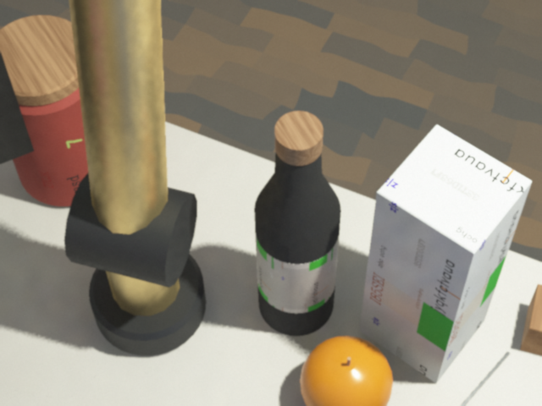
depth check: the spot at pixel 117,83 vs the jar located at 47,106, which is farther the jar located at 47,106
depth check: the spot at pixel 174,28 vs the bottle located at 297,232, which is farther the spot at pixel 174,28
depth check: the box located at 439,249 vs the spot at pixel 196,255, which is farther the spot at pixel 196,255
